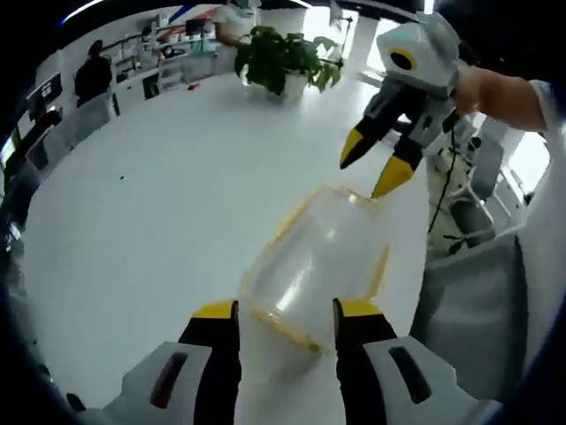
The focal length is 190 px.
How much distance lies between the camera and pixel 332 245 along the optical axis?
0.851 feet

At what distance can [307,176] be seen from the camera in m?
0.343

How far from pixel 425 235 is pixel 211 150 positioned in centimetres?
47.2

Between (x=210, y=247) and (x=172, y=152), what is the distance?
0.877 feet

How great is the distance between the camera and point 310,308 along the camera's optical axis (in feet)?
0.661

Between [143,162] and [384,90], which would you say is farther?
[143,162]

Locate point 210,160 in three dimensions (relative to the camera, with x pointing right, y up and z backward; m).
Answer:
(-0.153, 0.104, -0.343)

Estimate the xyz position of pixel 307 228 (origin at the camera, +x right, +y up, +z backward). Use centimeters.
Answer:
(2.8, -2.3, -27.2)

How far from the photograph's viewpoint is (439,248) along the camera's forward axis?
1.149m

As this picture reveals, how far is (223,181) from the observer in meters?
0.311

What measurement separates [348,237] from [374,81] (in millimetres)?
3346

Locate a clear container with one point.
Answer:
[318,274]

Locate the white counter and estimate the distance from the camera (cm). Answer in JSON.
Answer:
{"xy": [150, 204], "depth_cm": 26.1}

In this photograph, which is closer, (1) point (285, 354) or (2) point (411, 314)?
(1) point (285, 354)

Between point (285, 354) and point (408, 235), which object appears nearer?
point (285, 354)

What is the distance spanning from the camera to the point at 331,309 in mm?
203

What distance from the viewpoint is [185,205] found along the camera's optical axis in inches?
10.57

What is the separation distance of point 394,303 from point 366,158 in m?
0.339

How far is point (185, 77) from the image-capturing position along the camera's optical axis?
1.789 m
